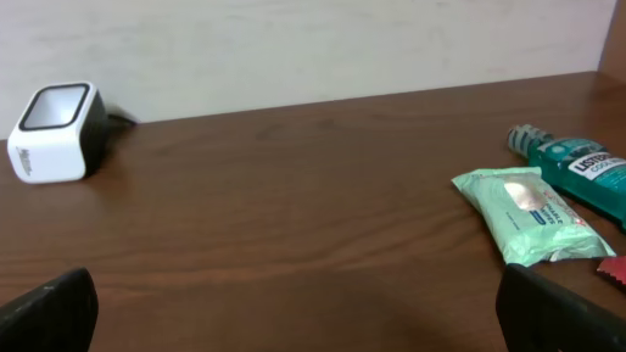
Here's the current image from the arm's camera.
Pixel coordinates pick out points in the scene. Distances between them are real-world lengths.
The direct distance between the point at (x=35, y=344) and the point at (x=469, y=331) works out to 263 millimetres.
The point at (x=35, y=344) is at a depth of 71 millimetres.
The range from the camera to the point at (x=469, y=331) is 271 millimetres.
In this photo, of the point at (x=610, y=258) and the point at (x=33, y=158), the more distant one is the point at (x=33, y=158).
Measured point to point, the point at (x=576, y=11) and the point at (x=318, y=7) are 392 millimetres apart.
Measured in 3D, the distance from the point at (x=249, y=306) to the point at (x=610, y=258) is 266 millimetres.
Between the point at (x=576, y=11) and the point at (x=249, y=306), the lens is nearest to the point at (x=249, y=306).
